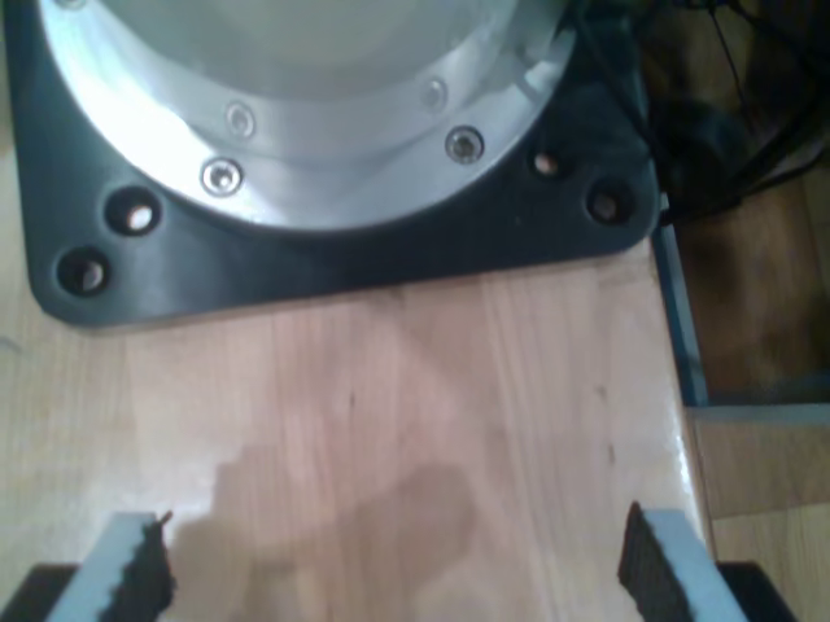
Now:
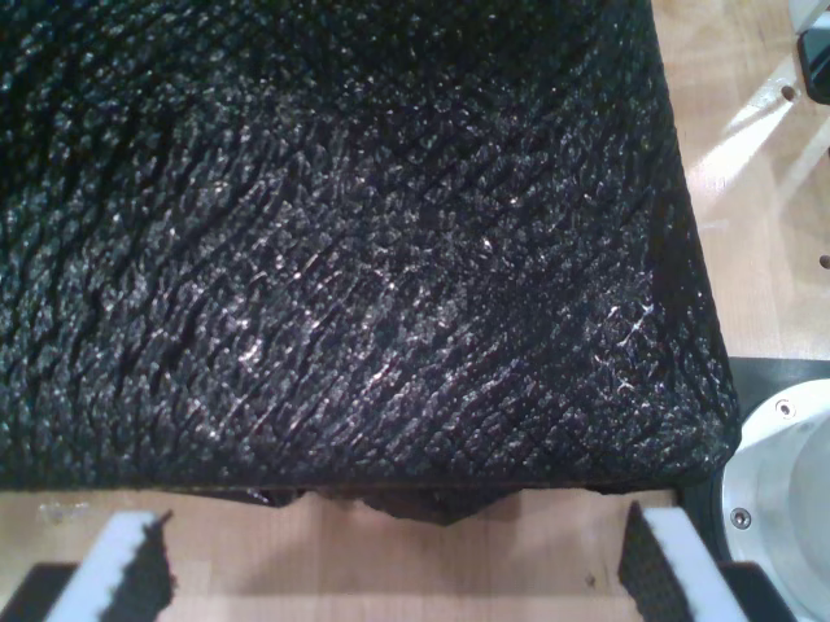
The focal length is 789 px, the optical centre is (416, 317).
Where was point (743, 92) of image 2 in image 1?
out of view
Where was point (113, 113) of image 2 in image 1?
out of view
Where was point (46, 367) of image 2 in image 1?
out of view
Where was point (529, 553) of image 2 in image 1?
out of view
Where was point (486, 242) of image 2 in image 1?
out of view
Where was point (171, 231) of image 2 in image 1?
out of view
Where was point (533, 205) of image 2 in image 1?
out of view
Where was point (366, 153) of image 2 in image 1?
out of view
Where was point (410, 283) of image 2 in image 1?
out of view
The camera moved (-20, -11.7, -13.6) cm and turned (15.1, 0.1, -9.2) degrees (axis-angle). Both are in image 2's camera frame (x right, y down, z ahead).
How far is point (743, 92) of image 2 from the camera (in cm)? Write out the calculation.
In image 1: out of view, so can't triangulate
Estimated depth ≈ 42.6 cm
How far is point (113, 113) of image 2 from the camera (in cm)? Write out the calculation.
In image 1: out of view, so can't triangulate
Estimated depth ≈ 27.5 cm
